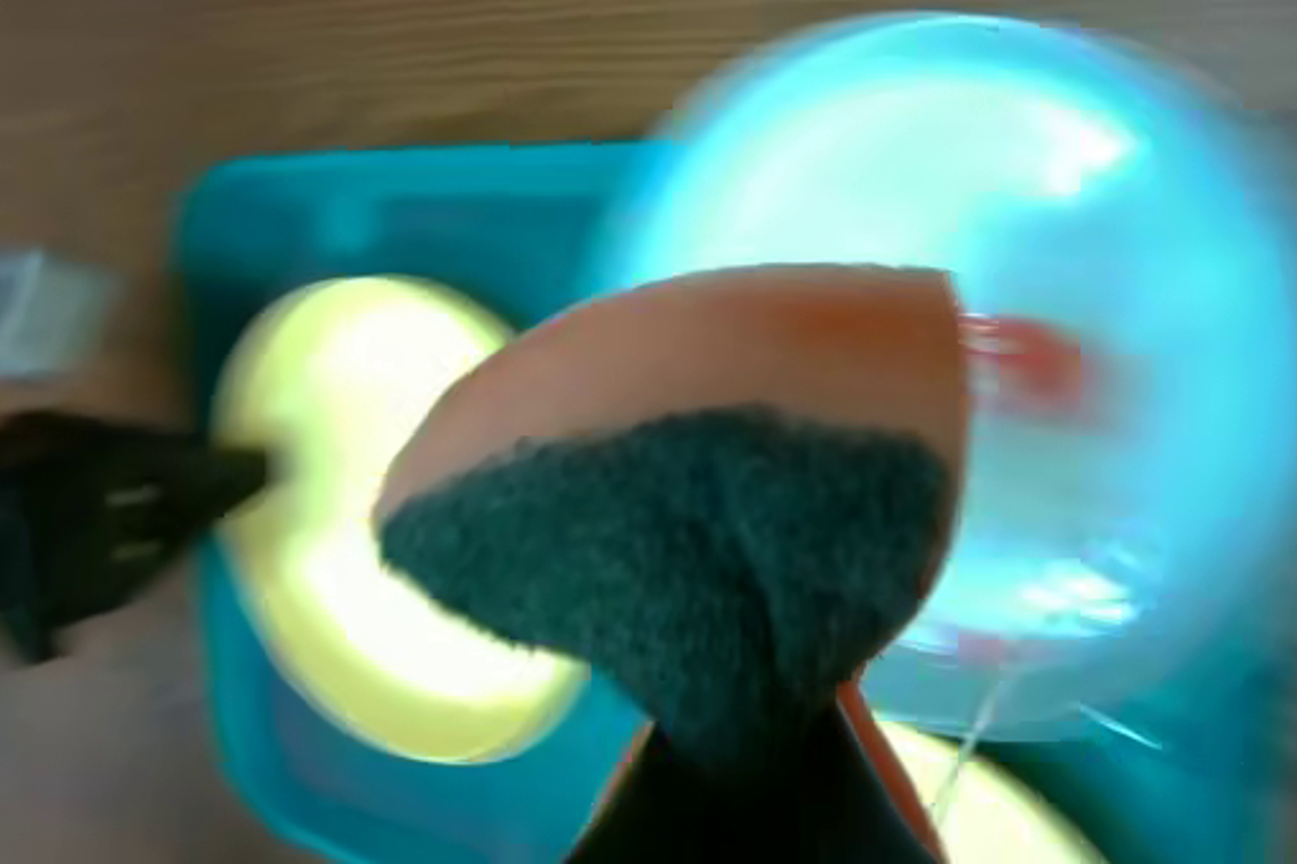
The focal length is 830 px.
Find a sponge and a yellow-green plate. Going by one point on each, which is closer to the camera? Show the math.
Sponge: pixel (699, 546), depth ~ 6.9 cm
Yellow-green plate: pixel (360, 345), depth ~ 32.4 cm
Comparison: 6.9 < 32.4
Closer: sponge
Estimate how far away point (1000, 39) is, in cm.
21.1
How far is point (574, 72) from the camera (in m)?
0.276
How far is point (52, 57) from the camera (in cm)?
39.3
